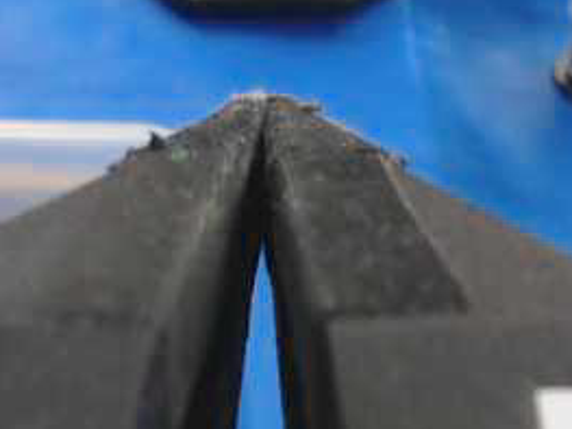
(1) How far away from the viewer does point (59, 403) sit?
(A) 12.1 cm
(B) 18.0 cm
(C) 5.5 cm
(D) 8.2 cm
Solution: (D) 8.2 cm
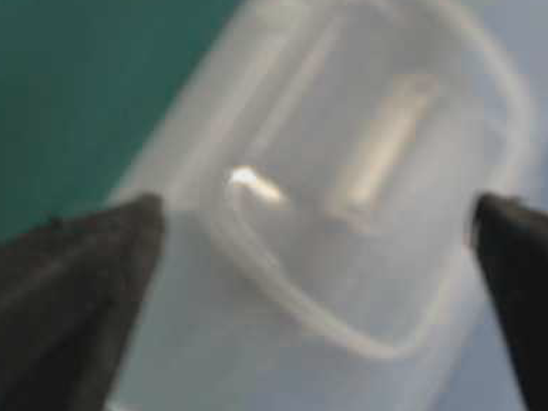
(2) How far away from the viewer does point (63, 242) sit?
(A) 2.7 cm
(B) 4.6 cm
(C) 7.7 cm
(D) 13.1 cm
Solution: (D) 13.1 cm
